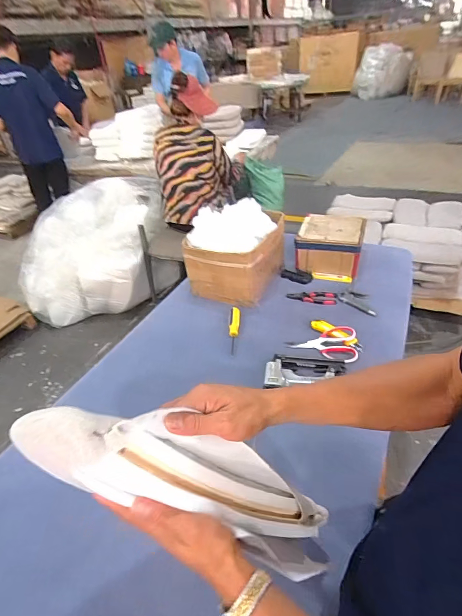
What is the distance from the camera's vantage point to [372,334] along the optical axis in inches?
36.86

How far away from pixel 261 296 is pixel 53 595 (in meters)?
0.843

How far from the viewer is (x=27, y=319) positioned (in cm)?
232.6

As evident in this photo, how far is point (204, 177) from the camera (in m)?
2.145

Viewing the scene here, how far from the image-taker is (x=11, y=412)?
181.9 cm

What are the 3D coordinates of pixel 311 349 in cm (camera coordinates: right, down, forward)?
(22.0, 11.6, 91.6)

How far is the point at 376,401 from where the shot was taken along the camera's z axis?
1.222 feet

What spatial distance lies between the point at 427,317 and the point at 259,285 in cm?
143.8

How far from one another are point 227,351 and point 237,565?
2.080ft

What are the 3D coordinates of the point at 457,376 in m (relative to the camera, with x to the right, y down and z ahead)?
(0.250, 0.076, 0.367)

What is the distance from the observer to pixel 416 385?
1.212 ft

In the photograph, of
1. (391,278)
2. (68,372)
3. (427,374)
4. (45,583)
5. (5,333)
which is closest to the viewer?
(427,374)

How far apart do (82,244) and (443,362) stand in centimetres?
210.6

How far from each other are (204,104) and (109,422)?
217.3 centimetres

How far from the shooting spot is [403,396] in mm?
372

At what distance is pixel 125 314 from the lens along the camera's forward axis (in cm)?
244.6

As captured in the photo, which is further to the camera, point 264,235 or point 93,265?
point 93,265

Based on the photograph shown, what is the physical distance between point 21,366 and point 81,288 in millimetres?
599

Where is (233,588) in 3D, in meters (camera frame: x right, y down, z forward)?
(0.002, 0.267, 0.306)

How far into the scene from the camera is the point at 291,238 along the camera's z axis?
1.531 meters

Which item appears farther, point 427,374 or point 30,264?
point 30,264

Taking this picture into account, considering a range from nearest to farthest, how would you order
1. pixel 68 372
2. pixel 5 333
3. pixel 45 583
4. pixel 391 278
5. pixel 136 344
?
pixel 45 583
pixel 136 344
pixel 391 278
pixel 68 372
pixel 5 333
